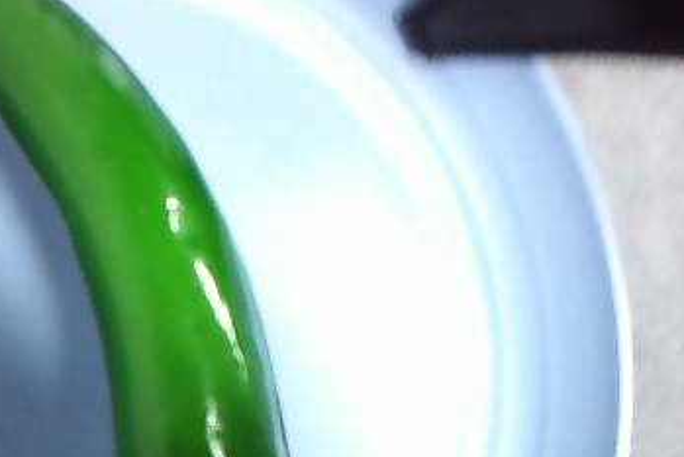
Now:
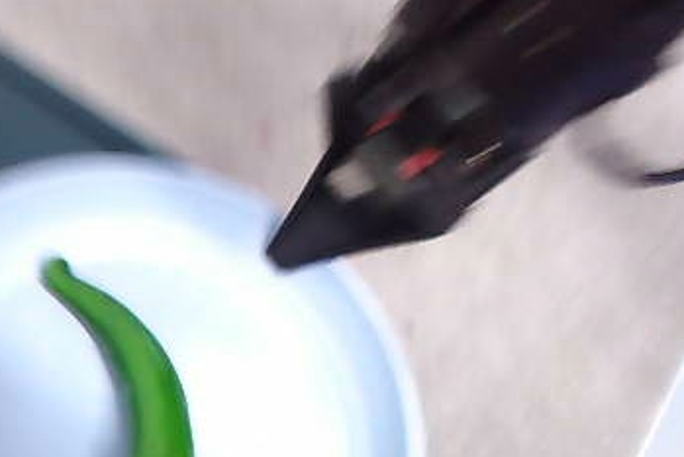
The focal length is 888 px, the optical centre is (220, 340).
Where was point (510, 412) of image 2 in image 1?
[661, 341]
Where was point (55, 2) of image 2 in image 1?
out of view
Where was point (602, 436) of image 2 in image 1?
out of view
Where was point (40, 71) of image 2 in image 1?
out of view
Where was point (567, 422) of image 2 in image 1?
out of view
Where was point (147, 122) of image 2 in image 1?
out of view
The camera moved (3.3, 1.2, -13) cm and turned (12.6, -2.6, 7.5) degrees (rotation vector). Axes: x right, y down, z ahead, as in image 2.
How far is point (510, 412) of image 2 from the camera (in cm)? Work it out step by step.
In image 1: (661, 341)
Lens distortion: small
Without the rotation = (661, 341) rotated by (-12.6, 2.6, -7.5) degrees = (730, 478)
Parallax in x = 730 - 510 = 220 px
Pixels from centre = 730 - 220 = 510 px
Depth = (focal length * move right - pixels from centre * move ahead) / parallax = (888 * 3.3 - 510 * (-13)) / 220 = (2930.4 - (-6630)) / 220 = 9560.4 / 220 = 43.5 cm
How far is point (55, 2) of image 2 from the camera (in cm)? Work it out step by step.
In image 1: out of view, so can't triangulate
Depth by eye ≈ 50.4 cm
